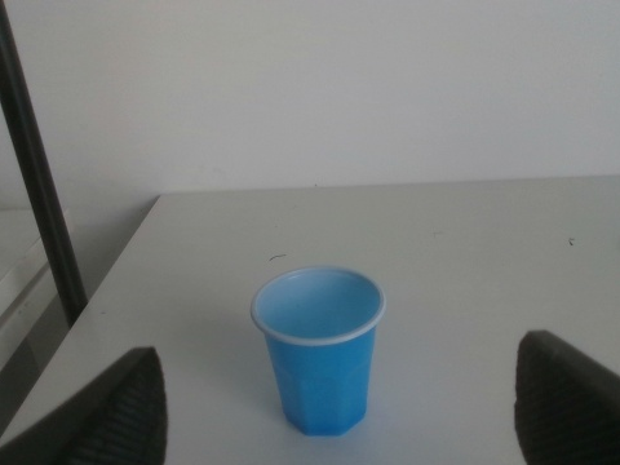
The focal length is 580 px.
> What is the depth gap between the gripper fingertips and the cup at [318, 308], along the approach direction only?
8.3 in or so.
